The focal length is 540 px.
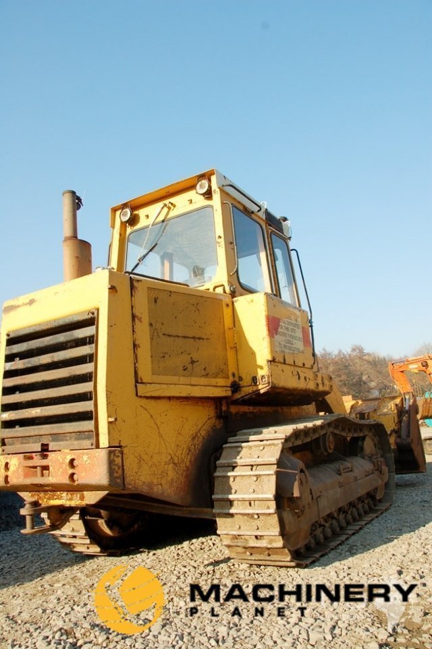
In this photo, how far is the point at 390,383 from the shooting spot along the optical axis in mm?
48812

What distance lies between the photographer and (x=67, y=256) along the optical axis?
5094mm

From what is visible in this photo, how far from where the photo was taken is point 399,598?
330 cm

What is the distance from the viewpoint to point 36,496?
4227 millimetres

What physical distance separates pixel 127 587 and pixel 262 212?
3907 mm

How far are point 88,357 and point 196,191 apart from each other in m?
2.21

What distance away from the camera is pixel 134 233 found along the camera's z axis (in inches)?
229

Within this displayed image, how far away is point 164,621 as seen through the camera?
322 cm

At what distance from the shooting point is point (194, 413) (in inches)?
177

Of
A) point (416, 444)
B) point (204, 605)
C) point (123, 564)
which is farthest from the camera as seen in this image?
point (416, 444)

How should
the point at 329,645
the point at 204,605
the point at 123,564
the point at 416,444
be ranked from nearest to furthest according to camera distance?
1. the point at 329,645
2. the point at 204,605
3. the point at 123,564
4. the point at 416,444

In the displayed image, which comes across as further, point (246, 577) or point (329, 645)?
point (246, 577)

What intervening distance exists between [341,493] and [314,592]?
170 cm

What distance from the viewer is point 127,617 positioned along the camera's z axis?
335 centimetres

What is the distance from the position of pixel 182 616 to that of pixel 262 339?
7.45 ft

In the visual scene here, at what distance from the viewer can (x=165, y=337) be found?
4.30m

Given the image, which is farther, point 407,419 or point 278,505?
point 407,419

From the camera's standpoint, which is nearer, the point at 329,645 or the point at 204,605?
the point at 329,645

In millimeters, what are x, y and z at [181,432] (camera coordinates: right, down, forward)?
(-272, 859, 4332)

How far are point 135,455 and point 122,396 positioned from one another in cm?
43

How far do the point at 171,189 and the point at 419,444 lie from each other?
5.49 m

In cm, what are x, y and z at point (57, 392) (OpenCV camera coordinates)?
(-117, 50, 400)

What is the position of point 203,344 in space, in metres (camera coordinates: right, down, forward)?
(-0.11, 0.17, 4.59)
